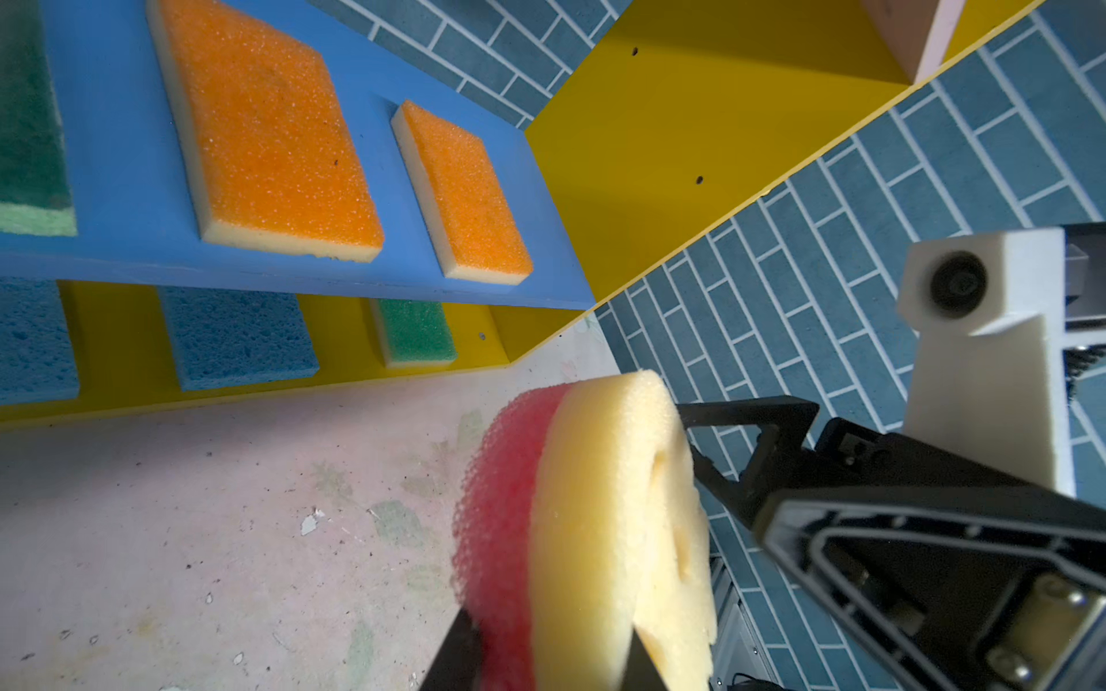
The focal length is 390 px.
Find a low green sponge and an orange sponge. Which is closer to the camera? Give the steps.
Low green sponge: pixel (412, 329), depth ≈ 36.1 cm
Orange sponge: pixel (278, 185), depth ≈ 16.8 cm
Depths: 16.8 < 36.1
Answer: orange sponge
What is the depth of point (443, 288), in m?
0.245
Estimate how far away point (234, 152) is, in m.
0.159
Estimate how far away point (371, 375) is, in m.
0.336
